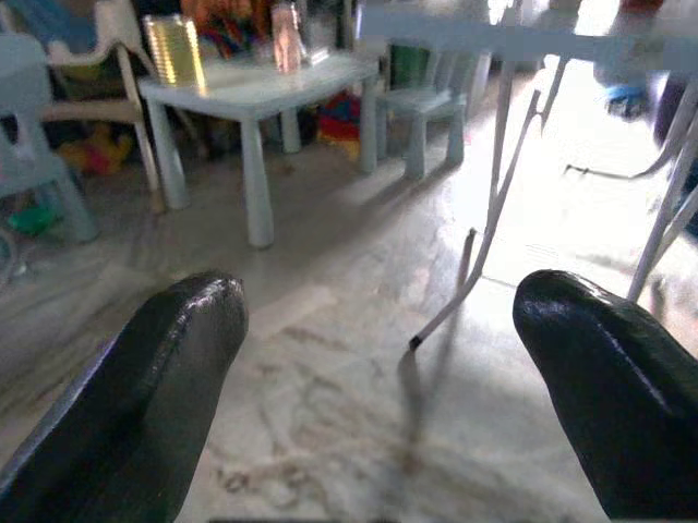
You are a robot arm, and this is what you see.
Q: What is the distance between the camera and the spot at [419, 420]? Use cm.
A: 89.6 centimeters
Q: How far away from the viewer does the spot at [483, 413] sit? Use cm.
A: 90.7 centimeters
Q: What depth would a depth sensor at the camera report for the spot at [380, 326]? Use cm.
A: 111.0 centimeters
